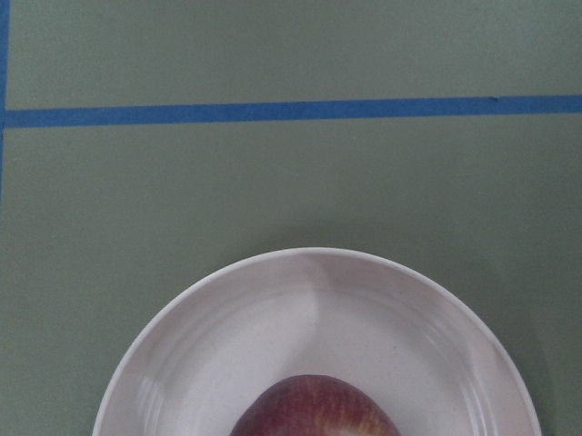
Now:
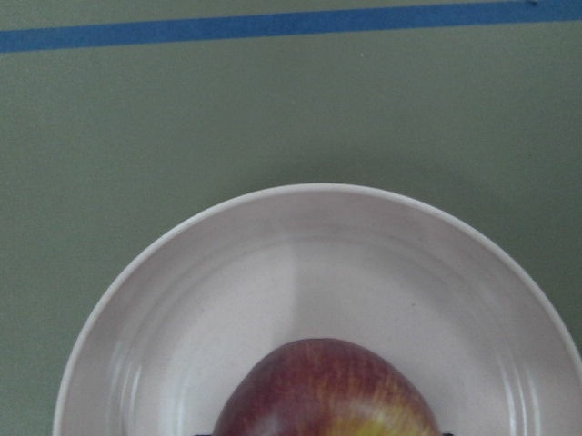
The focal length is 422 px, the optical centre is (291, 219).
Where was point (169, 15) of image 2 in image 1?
[196, 101]
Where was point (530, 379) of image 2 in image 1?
[491, 413]
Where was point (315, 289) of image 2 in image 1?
[312, 333]
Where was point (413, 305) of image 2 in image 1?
[394, 348]
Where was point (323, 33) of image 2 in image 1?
[322, 118]
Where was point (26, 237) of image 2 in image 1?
[67, 283]
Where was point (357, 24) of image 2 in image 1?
[351, 113]
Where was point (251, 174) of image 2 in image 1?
[260, 234]
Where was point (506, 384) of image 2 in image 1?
[472, 418]
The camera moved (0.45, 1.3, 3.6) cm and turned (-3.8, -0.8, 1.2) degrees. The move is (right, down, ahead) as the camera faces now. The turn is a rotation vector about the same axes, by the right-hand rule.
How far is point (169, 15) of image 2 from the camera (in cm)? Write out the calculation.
In image 1: (196, 101)
Lens distortion: small
Without the rotation = (196, 101) rotated by (3.8, 0.8, -1.2) degrees = (197, 73)
Shift in y = 73 - 15 = 58 px
Pixels from centre = 73 - 219 = -146 px
Depth = (focal length * move down - pixels from centre * move ahead) / shift = (422 * 1.3 - (-146) * 3.6) / 58 = (548.6 - (-525.6)) / 58 = 1074.2 / 58 = 18.5 cm
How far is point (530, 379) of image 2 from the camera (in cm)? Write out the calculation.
In image 1: (491, 413)
Lens distortion: small
Without the rotation = (491, 413) rotated by (3.8, 0.8, -1.2) degrees = (496, 377)
Shift in x = 496 - 530 = -34 px
Pixels from centre = 496 - 291 = 205 px
Depth = (focal length * move right - pixels from centre * move ahead) / shift = (422 * 0.45 - 205 * 3.6) / (-34) = (189.9 - 738) / (-34) = -548.1 / (-34) = 16.1 cm
